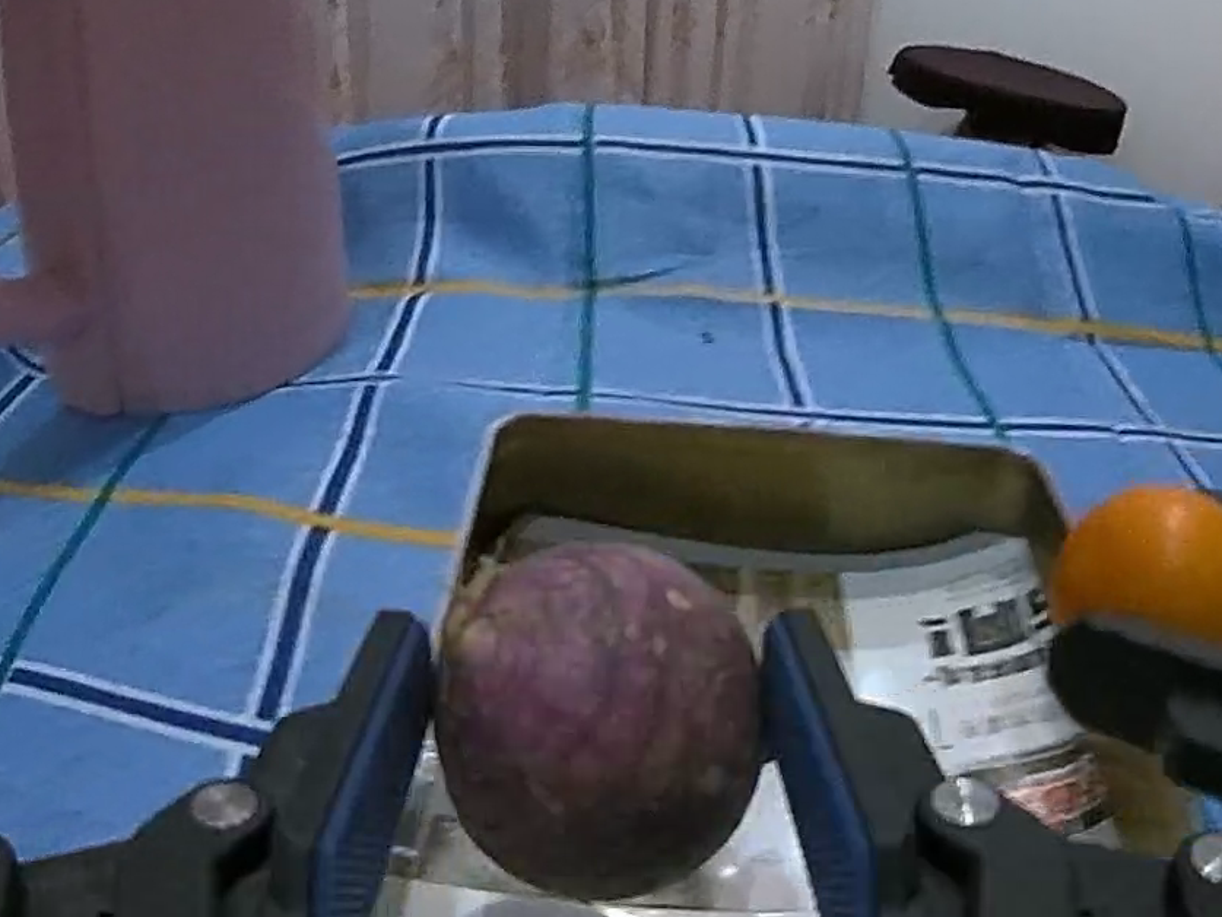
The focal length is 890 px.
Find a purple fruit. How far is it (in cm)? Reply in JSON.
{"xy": [600, 723], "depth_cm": 9.9}
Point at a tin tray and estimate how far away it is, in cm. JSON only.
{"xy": [767, 466], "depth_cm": 23.5}
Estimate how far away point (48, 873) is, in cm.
6.7
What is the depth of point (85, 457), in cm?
27.5
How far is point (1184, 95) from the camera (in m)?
2.001
